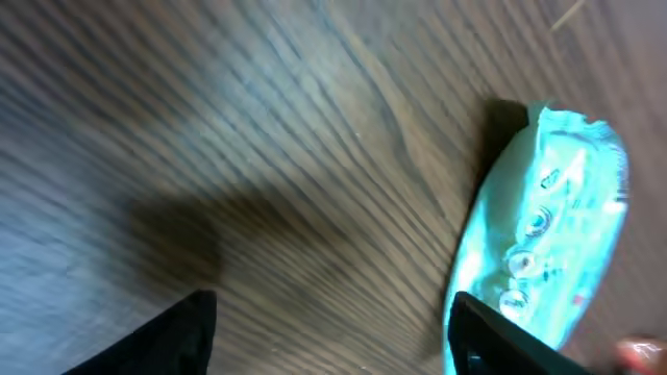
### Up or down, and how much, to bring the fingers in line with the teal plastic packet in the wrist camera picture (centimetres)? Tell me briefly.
Just 0.9 cm up.

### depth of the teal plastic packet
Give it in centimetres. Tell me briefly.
Roughly 12.6 cm.

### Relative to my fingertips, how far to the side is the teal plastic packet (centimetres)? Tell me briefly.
Roughly 8.1 cm to the right.

